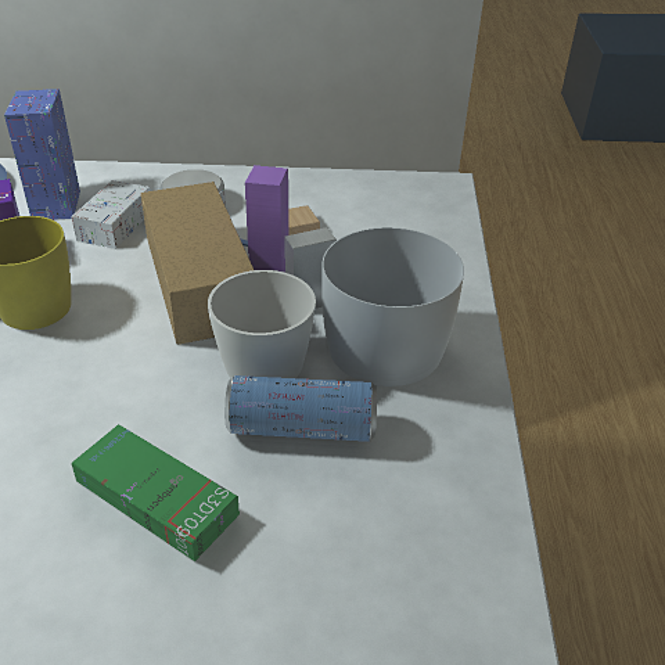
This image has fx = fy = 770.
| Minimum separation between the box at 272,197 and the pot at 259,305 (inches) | 2.8 |
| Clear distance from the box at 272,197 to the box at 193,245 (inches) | 0.3 |
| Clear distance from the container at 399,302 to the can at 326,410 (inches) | 1.3 |
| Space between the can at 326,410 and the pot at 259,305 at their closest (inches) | 0.6 |
